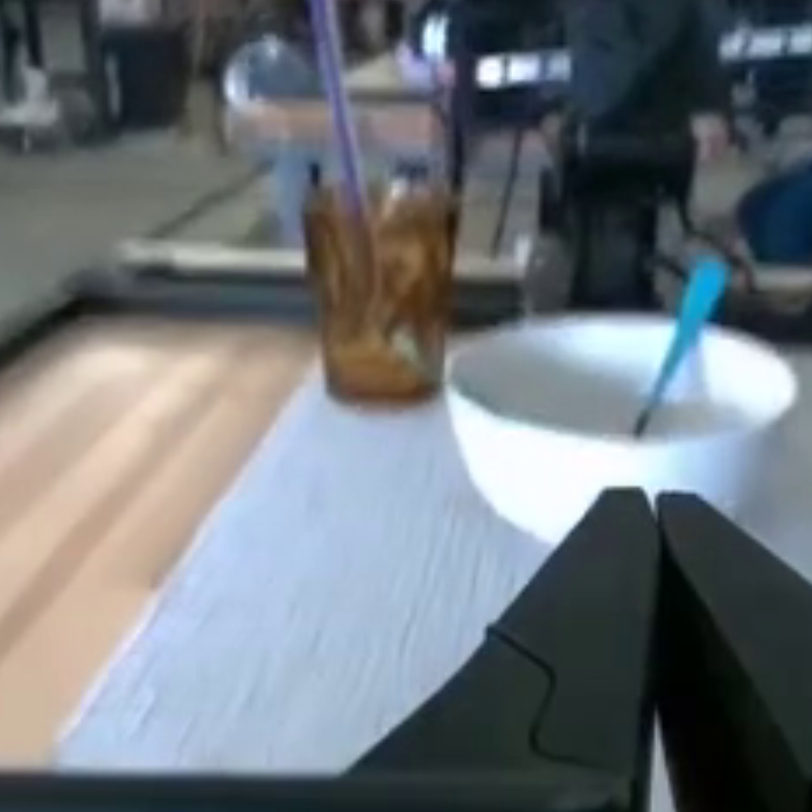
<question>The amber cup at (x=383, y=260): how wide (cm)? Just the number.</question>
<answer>7.6</answer>
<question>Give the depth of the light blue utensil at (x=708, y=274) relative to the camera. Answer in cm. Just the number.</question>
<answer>57.5</answer>
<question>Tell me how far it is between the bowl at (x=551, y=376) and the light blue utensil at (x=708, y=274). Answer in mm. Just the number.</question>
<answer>95</answer>
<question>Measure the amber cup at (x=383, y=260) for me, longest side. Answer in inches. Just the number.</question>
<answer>4.8</answer>
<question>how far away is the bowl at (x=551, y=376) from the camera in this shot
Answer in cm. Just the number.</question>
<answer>56.2</answer>
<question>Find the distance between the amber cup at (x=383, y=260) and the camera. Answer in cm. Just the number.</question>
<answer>63.7</answer>
